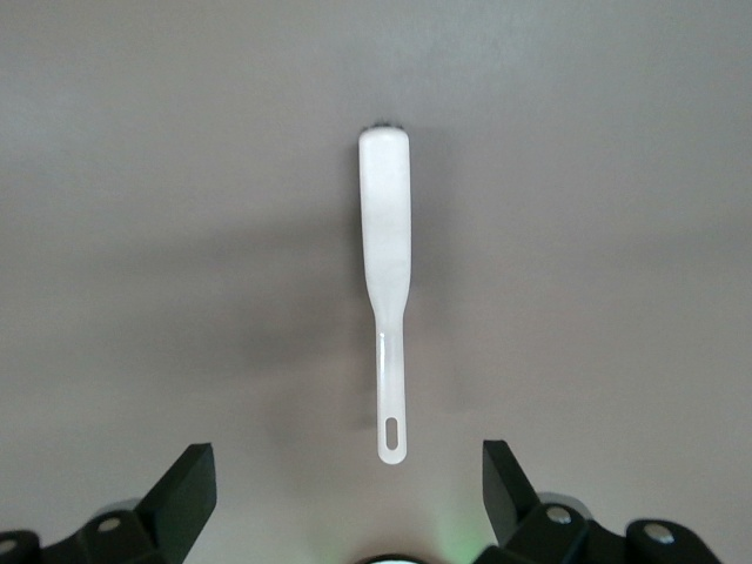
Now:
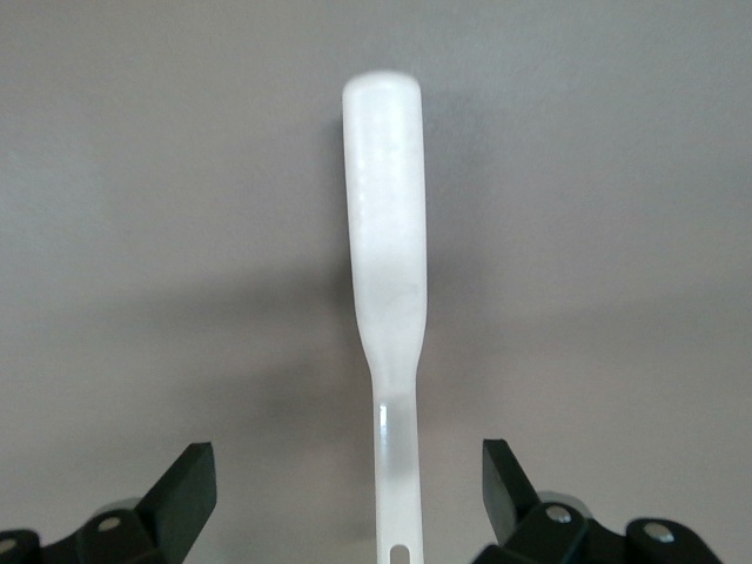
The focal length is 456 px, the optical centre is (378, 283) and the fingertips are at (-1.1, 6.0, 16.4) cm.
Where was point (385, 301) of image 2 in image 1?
[384, 270]
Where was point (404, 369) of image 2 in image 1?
[396, 313]
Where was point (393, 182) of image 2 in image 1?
[390, 198]
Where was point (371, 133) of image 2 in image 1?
[377, 167]
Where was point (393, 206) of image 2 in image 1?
[390, 212]
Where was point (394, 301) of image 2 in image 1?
[390, 270]
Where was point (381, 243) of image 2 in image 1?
[382, 235]
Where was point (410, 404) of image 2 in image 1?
[399, 334]
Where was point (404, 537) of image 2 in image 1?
[394, 412]
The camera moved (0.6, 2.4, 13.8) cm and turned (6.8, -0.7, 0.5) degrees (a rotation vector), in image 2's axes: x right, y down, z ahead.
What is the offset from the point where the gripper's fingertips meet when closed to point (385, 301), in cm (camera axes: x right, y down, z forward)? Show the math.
In image 1: (384, 270)
Lens distortion: small
With the camera's turn undone = (384, 270) rotated by (-6.8, 0.7, -0.5) degrees = (390, 324)
Shift in y = 324 − 301 = 23 px
Pixels from centre = 324 − 283 = 41 px
Depth = (focal length × move down − pixels from centre × move ahead) ÷ shift = (456 × 2.4 − 41 × 13.8) ÷ 23 = (1094.4 − 565.8) ÷ 23 = 528.6 ÷ 23 = 23.0 cm
Right of the camera = (x − centre x) × depth ÷ focal length = (385 − 378) × 23.0 ÷ 456 = 0.4 cm
Down from the camera = (y − centre y) × depth ÷ focal length = (301 − 283) × 23.0 ÷ 456 = 0.9 cm
From the fingertips = (right, down, depth) − fingertips = (0.4, 0.9, 23.0) − (-1.1, 6.0, 16.4) = (1.5, -5.1, 6.6) cm
Is that point where the fingertips would close? no
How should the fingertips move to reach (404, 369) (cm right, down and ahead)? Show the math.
In image 1: (396, 313)
Lens distortion: small
With the camera's turn undone = (396, 313) rotated by (-6.8, 0.7, -0.5) degrees = (402, 368)
Shift in x = 402 − 404 = -2 px, too small to triangulate
Depth by eye ≈ 24.4 cm
Right of the camera = (x − centre x) × depth ÷ focal length = (404 − 378) × 24.4 ÷ 456 = 1.4 cm
Down from the camera = (y − centre y) × depth ÷ focal length = (369 − 283) × 24.4 ÷ 456 = 4.6 cm
From the fingertips = (right, down, depth) − fingertips = (1.4, 4.6, 24.4) − (-1.1, 6.0, 16.4) = (2.5, -1.4, 8.0) cm
Is that point where the fingertips would close? no
